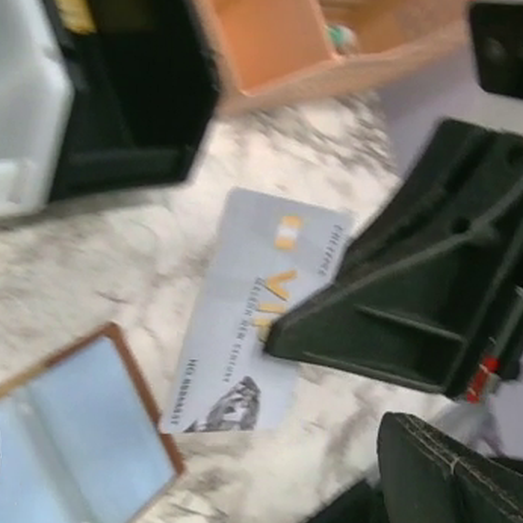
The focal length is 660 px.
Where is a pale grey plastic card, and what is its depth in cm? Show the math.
Location: (253, 330)
Opposite edges: (222, 432), (294, 199)
Span in the image = √((294 − 222)² + (432 − 199)²) = 244 px
True span ≈ 8.5 cm
Distance from the camera = focal length × true span / span in the image = 660 × 8.5 / 244 = 23.0 cm
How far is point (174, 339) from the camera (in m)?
0.427
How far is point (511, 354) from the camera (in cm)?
25.0
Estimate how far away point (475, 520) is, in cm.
9.7
